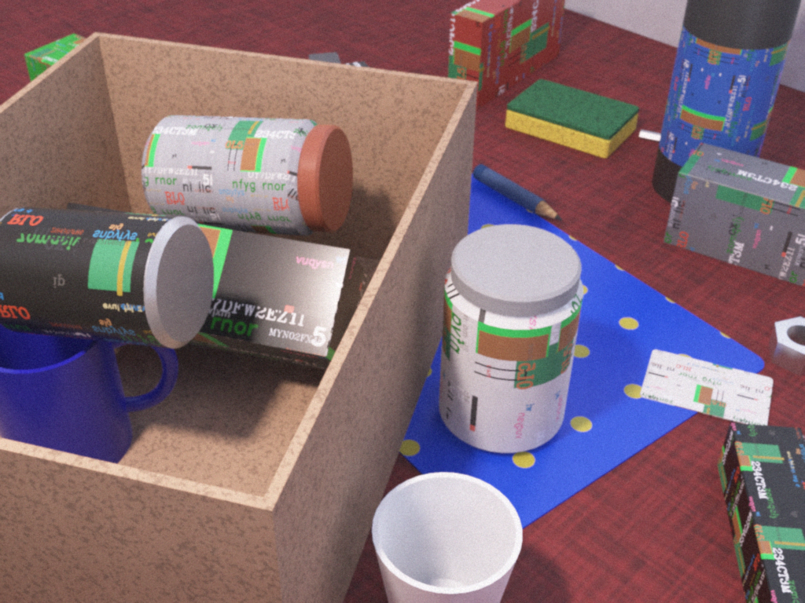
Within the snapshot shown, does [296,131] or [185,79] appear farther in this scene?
[185,79]

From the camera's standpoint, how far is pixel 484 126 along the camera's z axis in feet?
3.277

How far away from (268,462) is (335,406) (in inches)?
7.45

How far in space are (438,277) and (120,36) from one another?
1.022ft

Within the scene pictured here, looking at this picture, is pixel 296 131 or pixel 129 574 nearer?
pixel 129 574

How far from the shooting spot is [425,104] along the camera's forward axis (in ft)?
2.327

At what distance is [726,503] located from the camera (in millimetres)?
613

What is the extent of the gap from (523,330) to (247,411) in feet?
0.688

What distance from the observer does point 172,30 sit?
3.868ft

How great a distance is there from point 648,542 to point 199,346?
1.128 ft

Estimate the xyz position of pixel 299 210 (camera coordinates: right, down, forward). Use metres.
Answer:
(-0.067, -0.060, 0.644)

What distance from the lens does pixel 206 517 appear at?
0.406 m

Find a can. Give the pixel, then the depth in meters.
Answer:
(104, 275), 0.520 meters

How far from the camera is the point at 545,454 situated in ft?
2.118

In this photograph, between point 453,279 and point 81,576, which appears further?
point 453,279

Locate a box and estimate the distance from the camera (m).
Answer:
(503, 42), 1.016 m

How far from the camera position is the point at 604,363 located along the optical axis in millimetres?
716

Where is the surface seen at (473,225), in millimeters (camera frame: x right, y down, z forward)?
(62, -66, 855)

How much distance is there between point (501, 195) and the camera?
89.4 centimetres
